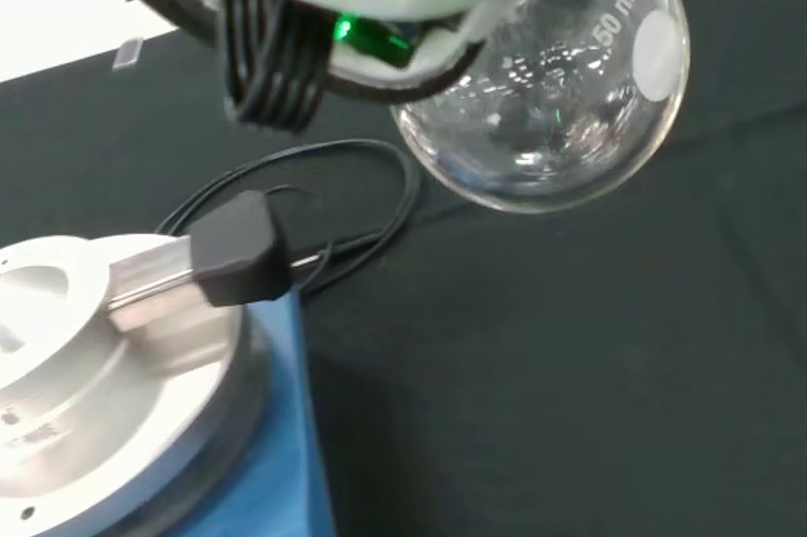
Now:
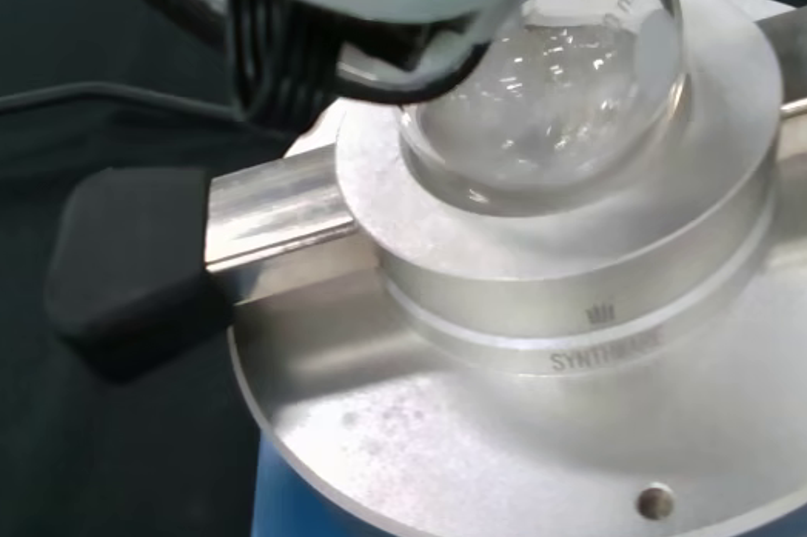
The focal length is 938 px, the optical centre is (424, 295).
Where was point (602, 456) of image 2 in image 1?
[15, 494]
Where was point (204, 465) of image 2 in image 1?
out of view
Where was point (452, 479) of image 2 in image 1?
out of view
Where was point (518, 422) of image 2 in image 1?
out of view
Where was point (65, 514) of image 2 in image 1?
out of view
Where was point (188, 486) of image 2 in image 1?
out of view
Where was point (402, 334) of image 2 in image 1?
out of view
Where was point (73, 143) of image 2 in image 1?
out of view
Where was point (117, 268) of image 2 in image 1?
out of view
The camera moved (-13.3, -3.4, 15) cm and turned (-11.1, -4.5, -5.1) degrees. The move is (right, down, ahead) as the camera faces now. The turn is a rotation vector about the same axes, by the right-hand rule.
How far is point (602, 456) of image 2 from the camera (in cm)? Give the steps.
Match in image 1: (15, 494)
Lens distortion: small
With the camera's turn undone = (15, 494) rotated by (11.1, 4.5, 5.1) degrees = (99, 274)
Disparity in x = 99 - 602 = -503 px
Pixels from centre = 99 - 424 = -325 px
Depth = (focal length · move right - pixels from centre · move ahead) / disparity = (938 · (-13.3) - (-325) · 15) / (-503) = (-12475.4 - (-4875)) / (-503) = -7600.4 / (-503) = 15.1 cm
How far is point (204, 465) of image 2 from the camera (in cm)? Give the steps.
Match in image 1: out of view, so can't triangulate
Estimated depth ≈ 28.7 cm
